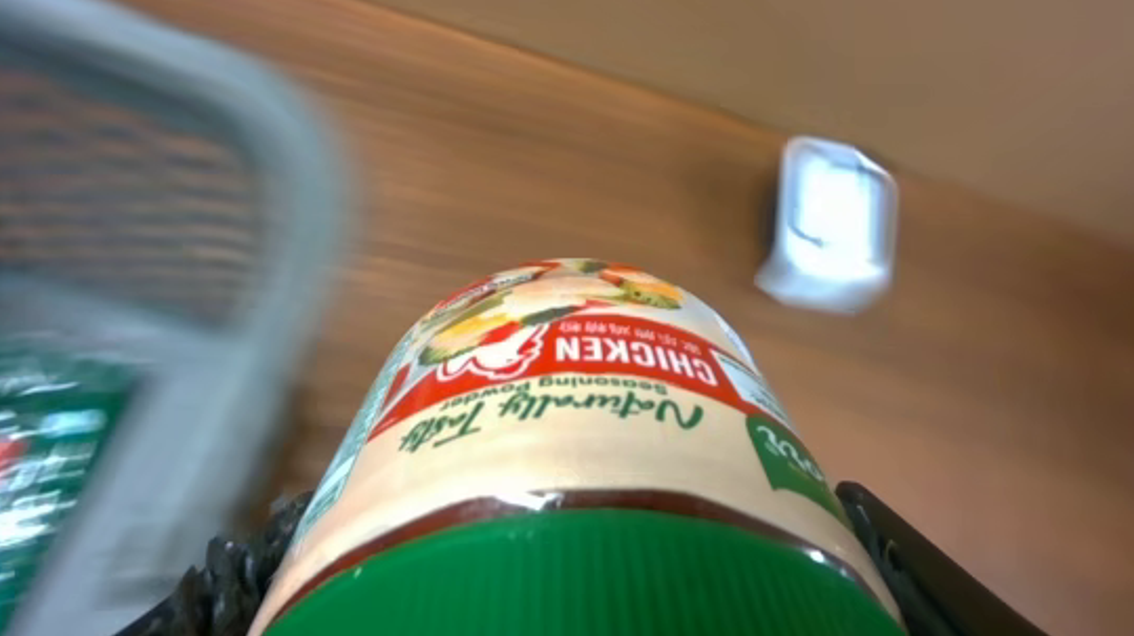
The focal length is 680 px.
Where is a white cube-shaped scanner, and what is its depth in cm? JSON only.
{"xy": [826, 271], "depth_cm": 58.3}
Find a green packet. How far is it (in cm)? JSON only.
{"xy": [19, 399], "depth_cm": 41.1}
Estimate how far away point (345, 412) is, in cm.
48.5
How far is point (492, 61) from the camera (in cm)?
64.7
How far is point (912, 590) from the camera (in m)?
0.066
